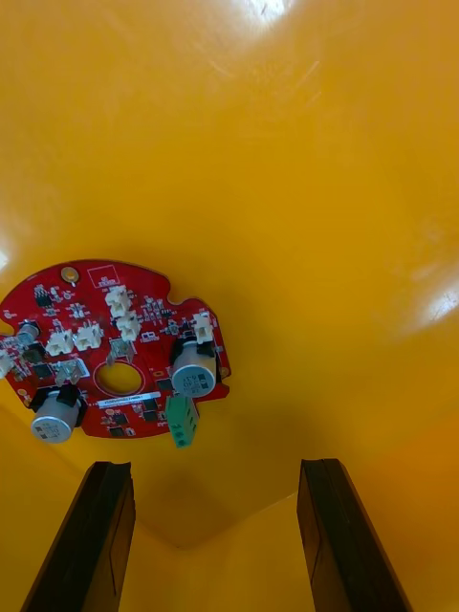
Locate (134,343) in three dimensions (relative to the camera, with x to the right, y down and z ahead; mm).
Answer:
(-33, 18, 145)

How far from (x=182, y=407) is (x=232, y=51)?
130 millimetres

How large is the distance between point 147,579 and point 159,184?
18.6 centimetres

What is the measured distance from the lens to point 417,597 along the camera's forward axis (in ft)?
0.42

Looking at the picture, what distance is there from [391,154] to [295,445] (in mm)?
130

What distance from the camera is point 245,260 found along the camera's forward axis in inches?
5.62

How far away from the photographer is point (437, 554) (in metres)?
0.14

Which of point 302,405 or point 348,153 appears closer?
point 348,153

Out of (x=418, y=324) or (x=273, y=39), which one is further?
(x=418, y=324)

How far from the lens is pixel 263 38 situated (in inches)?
4.55

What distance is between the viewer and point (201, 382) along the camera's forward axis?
13.4cm

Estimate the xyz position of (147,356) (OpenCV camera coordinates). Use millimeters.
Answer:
(-29, 24, 149)

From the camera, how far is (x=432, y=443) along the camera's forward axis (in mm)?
164

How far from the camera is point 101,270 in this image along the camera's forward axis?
0.13 meters

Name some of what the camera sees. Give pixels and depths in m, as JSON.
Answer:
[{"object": "circuit board", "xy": [115, 349], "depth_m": 0.145}]

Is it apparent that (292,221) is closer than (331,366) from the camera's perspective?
Yes

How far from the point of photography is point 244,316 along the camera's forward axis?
151 mm

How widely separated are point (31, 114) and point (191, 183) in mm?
58
